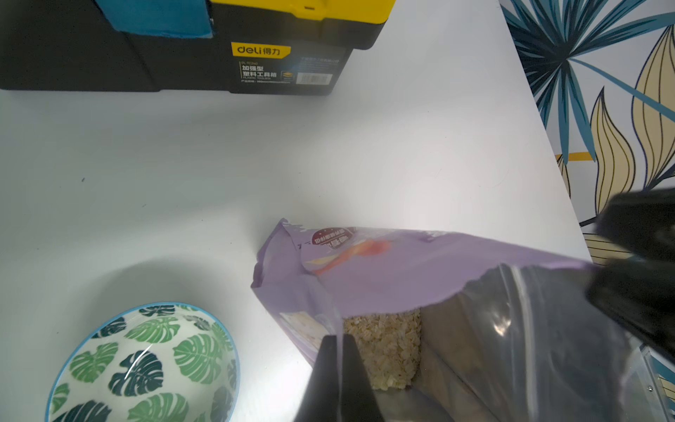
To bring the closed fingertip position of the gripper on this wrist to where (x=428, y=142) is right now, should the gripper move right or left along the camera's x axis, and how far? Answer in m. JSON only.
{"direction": "right", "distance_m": 0.145}

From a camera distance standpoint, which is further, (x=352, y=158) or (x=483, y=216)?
(x=483, y=216)

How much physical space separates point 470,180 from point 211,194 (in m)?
0.38

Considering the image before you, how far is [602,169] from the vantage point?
1.457 ft

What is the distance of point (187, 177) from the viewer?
25.8 cm

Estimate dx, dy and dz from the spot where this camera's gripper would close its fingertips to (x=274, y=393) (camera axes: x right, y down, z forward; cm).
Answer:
(-6.7, 13.2, 15.5)

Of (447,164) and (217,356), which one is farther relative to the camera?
(447,164)

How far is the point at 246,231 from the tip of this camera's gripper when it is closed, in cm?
20.3

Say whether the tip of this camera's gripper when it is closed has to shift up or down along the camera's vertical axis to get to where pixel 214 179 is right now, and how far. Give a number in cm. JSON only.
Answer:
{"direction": "up", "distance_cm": 8.3}

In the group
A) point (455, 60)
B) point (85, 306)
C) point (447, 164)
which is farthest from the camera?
point (455, 60)

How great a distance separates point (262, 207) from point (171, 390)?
0.18 meters

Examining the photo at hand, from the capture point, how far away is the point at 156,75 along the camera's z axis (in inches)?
9.27

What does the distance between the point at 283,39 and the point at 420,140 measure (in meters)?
0.24

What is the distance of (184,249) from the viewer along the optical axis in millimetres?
246

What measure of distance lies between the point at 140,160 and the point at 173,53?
10.8 cm

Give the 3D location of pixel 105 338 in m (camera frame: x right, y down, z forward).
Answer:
(-0.177, 0.092, 0.180)

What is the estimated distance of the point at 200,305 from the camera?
24.2 centimetres

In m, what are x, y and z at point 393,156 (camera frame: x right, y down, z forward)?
(0.083, -0.074, 0.348)

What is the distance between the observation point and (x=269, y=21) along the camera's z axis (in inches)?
7.35

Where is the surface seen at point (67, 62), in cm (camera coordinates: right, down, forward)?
(-22.7, -11.7, 19.8)

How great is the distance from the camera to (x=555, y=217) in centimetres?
43.8

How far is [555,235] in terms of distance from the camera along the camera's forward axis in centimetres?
43.0

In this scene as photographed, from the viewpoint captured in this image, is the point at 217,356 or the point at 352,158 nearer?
the point at 217,356

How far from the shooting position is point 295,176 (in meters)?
0.30

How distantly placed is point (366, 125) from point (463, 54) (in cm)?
26.0

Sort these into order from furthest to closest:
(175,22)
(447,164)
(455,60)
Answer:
(455,60) > (447,164) > (175,22)

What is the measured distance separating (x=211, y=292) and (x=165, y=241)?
0.224 ft
